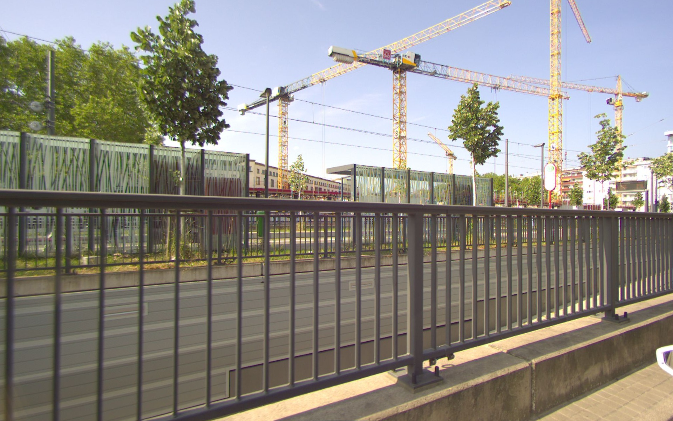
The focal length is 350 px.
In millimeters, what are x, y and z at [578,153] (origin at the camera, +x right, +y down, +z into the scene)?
(12825, -3061, 18492)

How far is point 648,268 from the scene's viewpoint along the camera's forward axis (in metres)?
3.85

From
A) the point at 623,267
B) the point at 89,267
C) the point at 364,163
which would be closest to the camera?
the point at 623,267

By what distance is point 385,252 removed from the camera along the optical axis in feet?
29.6

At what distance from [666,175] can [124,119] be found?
1693 inches

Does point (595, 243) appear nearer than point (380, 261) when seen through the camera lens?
Yes

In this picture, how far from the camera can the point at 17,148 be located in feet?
23.9

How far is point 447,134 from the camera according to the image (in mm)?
12821

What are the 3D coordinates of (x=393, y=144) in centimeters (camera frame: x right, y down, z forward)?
(952, -1152, 6054)

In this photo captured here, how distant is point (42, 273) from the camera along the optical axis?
5574 mm

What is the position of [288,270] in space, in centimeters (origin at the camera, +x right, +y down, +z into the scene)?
(-113, 122, 764)

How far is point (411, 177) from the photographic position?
12.9 meters

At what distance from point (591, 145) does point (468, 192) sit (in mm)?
8635

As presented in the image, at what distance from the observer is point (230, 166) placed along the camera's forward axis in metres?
9.62

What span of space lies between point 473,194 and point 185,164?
10.0 meters

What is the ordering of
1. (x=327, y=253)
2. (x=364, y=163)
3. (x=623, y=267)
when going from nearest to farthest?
1. (x=623, y=267)
2. (x=327, y=253)
3. (x=364, y=163)

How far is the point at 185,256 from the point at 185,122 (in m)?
3.48

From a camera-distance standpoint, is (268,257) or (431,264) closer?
(268,257)

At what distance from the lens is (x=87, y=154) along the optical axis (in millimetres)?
7891

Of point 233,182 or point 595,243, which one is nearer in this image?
point 595,243

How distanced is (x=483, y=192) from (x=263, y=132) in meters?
9.94

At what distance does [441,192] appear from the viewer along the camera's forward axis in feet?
44.9

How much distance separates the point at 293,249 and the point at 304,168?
1841cm
